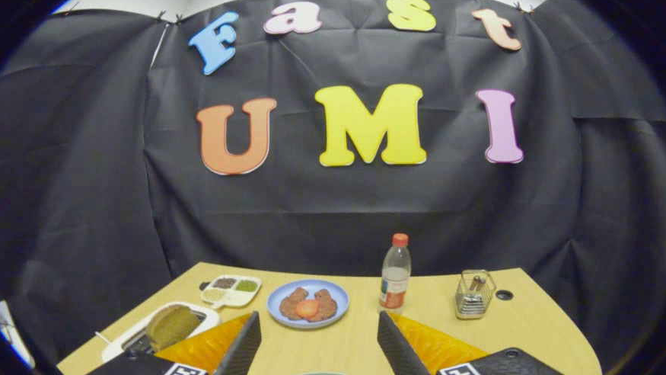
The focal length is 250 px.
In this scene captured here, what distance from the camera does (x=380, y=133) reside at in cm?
78.6

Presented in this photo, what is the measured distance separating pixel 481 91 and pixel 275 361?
108.7 cm

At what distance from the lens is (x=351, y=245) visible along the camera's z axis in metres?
0.828

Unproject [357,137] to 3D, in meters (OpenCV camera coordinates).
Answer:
(0.081, -0.191, 0.800)

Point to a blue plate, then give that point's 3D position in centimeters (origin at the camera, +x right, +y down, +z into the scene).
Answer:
(337, 315), at (1.4, 34.3, 50.5)

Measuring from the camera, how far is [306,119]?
32.18 inches

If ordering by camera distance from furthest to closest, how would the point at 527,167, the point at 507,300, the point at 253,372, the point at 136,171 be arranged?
the point at 136,171 → the point at 527,167 → the point at 507,300 → the point at 253,372

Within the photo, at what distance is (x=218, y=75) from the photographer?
2.693ft

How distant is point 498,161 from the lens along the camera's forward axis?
2.365ft

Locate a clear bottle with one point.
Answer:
[394, 274]

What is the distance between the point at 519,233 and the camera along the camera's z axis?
73.7 cm

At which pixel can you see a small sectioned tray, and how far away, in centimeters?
(231, 290), 59.8 centimeters

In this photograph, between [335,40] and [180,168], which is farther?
[180,168]

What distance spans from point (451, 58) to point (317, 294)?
1.015 metres

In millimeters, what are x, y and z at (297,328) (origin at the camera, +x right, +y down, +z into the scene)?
(-78, 369, 469)

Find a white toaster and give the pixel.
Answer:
(132, 338)

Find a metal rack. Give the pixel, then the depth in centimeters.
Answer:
[475,293], 46.5 centimeters

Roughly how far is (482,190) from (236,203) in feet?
2.909

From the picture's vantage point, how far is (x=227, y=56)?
2.618 ft

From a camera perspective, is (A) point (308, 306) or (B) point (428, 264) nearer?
(A) point (308, 306)

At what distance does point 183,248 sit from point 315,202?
2.067ft

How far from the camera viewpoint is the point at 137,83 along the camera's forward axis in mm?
720
